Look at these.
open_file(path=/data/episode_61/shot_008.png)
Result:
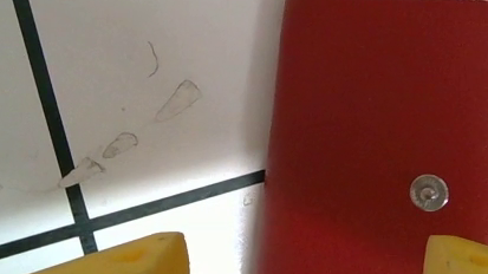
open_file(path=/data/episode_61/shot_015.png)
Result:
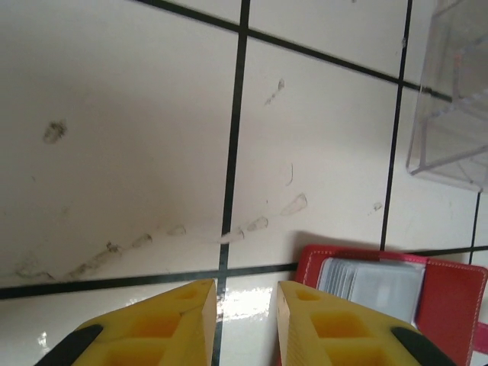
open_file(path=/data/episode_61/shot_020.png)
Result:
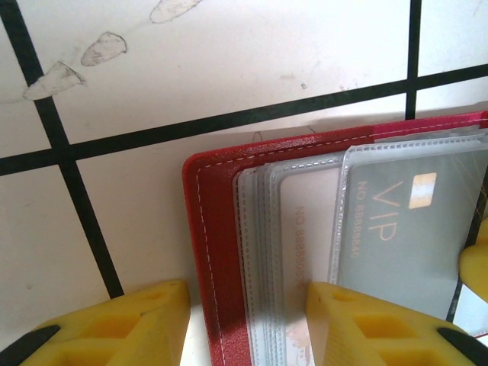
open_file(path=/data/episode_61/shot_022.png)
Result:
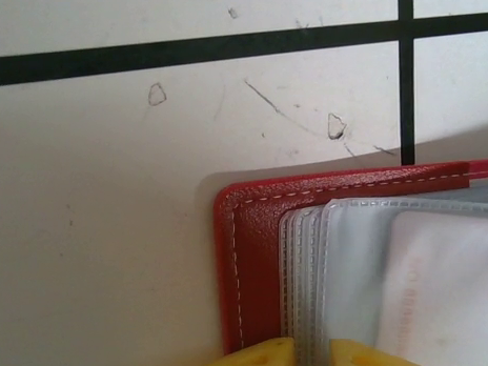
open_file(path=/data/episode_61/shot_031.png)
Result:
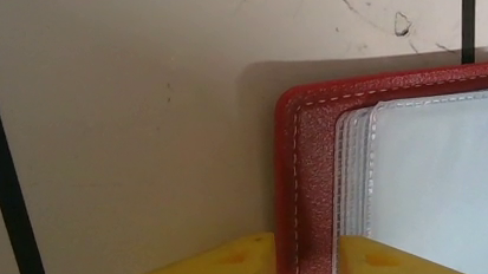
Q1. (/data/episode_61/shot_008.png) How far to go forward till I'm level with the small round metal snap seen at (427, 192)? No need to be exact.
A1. I'd say 2 cm.

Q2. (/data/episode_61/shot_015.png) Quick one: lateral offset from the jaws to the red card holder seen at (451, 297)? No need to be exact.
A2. Estimate: 13 cm right.

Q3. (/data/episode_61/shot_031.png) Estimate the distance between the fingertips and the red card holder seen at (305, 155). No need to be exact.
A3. Around 2 cm, I'd say.

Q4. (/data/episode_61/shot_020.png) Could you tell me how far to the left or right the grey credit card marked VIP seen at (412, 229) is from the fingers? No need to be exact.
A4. Just about 5 cm right.

